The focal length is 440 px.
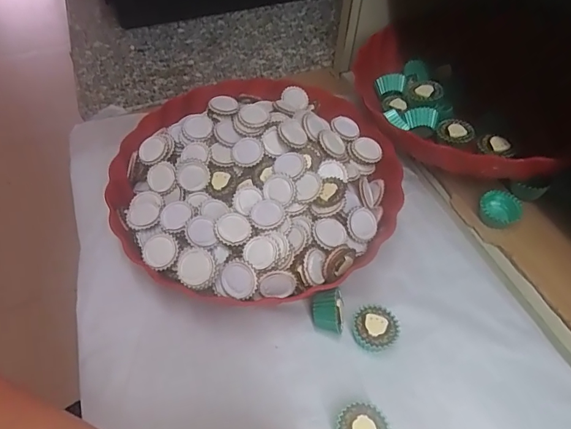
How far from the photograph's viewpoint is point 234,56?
0.554 meters

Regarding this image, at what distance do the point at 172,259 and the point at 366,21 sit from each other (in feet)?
1.112

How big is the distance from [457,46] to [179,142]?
0.310 m

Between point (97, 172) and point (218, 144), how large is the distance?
5.58 inches

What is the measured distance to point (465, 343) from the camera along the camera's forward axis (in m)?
0.340

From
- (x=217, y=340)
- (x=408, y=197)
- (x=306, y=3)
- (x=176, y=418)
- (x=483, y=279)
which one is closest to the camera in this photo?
(x=176, y=418)

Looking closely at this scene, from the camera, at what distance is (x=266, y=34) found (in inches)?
22.82

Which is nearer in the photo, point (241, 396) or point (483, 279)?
point (241, 396)

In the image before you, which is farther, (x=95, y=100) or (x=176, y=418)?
(x=95, y=100)

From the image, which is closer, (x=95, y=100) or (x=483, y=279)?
(x=483, y=279)

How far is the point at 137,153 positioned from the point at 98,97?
7.18 inches

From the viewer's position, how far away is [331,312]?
331mm

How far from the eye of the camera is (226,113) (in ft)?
1.291

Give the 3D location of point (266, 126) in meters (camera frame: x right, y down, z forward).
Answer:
(-0.017, -0.078, 0.385)

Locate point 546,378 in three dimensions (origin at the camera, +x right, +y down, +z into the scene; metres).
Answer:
(0.178, 0.111, 0.326)

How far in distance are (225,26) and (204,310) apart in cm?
41.3

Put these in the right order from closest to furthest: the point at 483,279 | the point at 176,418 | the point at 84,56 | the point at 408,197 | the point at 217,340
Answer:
the point at 176,418, the point at 217,340, the point at 483,279, the point at 408,197, the point at 84,56

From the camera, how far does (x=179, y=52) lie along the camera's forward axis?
56.1 cm

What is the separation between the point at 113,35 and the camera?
22.88 inches

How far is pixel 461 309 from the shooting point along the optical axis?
355mm

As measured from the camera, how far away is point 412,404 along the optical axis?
316mm

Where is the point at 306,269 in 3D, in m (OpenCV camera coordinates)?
(0.014, 0.039, 0.330)

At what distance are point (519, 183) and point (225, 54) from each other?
0.367m
